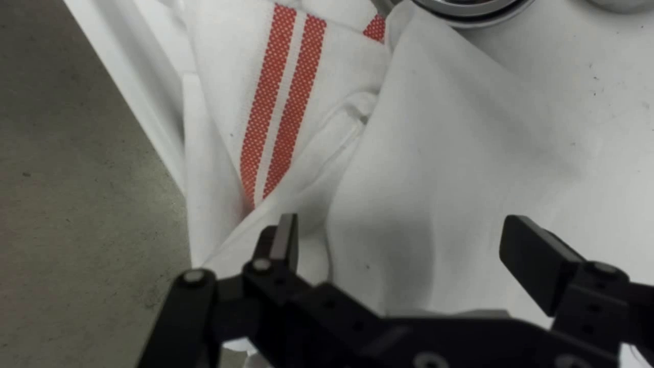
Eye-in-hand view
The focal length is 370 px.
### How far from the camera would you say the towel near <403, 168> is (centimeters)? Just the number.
18.2

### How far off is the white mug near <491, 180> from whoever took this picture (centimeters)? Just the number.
not visible

